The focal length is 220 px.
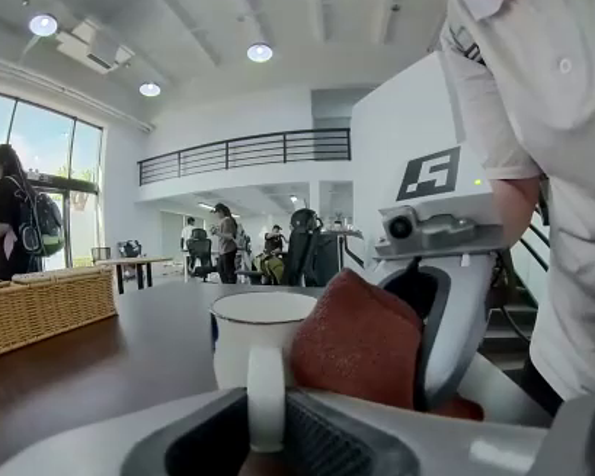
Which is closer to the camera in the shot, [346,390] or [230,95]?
[346,390]

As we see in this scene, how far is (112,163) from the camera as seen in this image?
484.5cm

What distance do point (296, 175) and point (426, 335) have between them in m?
5.380

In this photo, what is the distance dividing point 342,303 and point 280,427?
0.211 feet

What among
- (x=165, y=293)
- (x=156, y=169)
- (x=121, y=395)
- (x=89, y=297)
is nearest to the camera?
(x=121, y=395)

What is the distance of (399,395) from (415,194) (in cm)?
14.8

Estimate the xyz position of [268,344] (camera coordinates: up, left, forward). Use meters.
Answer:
(-0.055, 0.014, 0.103)

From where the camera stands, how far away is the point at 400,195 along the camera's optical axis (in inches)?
7.34

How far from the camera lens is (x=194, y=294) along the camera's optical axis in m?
0.573

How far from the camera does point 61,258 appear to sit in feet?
11.368

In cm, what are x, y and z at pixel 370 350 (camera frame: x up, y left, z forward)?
(-4.6, -3.2, 8.4)

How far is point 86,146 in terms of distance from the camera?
417.6 cm

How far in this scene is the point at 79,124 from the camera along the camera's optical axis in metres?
3.898

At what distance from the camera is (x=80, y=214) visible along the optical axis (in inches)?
158.92

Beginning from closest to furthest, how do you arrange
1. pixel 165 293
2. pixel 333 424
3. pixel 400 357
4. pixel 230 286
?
1. pixel 333 424
2. pixel 400 357
3. pixel 165 293
4. pixel 230 286

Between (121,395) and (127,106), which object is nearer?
(121,395)

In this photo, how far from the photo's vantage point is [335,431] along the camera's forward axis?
0.185ft

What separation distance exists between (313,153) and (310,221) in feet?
12.792

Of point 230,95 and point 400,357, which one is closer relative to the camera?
point 400,357

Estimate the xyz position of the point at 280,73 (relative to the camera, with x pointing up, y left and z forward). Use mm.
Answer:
(4352, 315, 5273)

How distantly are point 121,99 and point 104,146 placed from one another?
1452 mm

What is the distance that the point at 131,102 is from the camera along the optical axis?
5.007 meters

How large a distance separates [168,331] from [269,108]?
243.81 inches
